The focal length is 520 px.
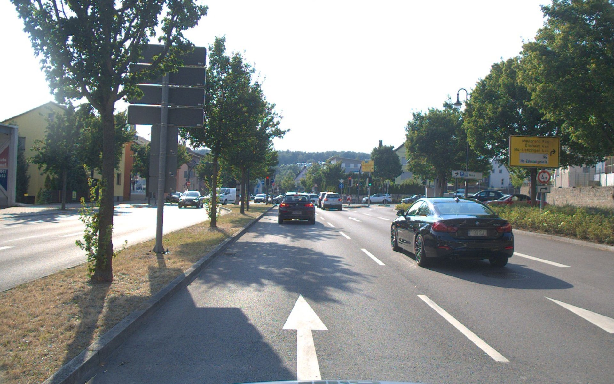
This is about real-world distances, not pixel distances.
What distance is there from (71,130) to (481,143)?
86.5ft

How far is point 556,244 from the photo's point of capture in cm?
1539

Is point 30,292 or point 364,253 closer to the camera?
point 30,292

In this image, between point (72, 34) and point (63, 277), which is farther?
point (63, 277)

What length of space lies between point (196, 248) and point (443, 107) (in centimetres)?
3041

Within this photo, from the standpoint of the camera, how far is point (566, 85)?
16.5m

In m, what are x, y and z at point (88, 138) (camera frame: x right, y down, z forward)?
(-18.21, -3.94, 42.13)

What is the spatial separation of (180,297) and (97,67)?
333cm

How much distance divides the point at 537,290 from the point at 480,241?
1616 mm

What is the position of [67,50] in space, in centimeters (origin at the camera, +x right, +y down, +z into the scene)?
(-342, -185, 724)

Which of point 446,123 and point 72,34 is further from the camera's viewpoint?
point 446,123

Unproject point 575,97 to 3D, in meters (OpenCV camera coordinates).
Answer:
(8.24, -2.74, 16.15)

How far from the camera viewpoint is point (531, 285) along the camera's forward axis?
8.42 m

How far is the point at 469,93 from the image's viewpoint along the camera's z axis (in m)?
27.9

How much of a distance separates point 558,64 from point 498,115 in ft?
25.0

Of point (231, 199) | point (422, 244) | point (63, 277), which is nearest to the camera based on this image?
point (63, 277)

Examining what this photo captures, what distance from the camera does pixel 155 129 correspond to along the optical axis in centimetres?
1128

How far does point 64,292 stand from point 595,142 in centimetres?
1762

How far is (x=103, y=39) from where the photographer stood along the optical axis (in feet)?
25.1

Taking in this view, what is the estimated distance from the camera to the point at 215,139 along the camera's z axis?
18.2 m

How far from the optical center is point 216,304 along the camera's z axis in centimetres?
689

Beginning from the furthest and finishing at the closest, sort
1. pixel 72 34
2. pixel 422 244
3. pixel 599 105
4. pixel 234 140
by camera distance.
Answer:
pixel 234 140, pixel 599 105, pixel 422 244, pixel 72 34

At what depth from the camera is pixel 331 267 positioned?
10.4 m
